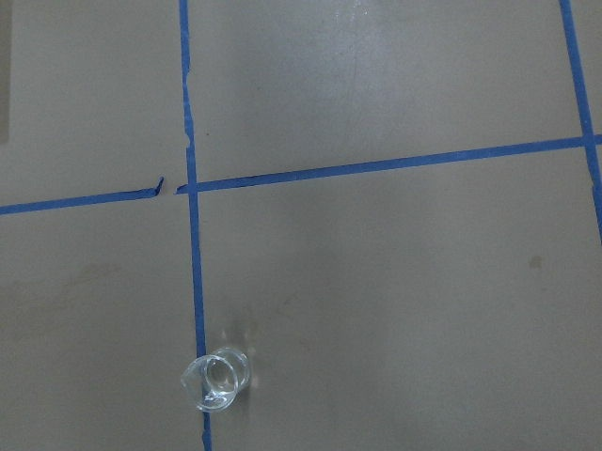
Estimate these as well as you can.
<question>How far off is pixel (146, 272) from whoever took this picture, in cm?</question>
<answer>Estimated at 46.5 centimetres.</answer>
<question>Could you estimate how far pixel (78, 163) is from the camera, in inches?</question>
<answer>It's roughly 19.3 inches from the lens.</answer>
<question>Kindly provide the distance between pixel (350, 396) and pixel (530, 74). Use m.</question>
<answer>Looks like 0.366 metres.</answer>
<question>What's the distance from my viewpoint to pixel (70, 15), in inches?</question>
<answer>20.1 inches or so.</answer>
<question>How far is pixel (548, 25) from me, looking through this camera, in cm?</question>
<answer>The depth is 43.7 centimetres.</answer>
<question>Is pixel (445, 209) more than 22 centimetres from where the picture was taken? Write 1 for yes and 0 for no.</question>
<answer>1</answer>
